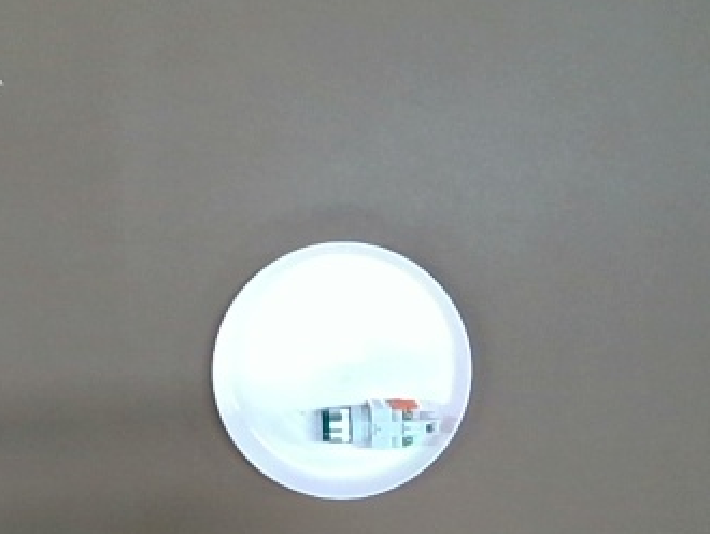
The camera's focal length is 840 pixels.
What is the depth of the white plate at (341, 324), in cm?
60.7
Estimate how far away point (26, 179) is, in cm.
60.2
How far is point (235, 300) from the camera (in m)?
0.594
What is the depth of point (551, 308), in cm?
60.1
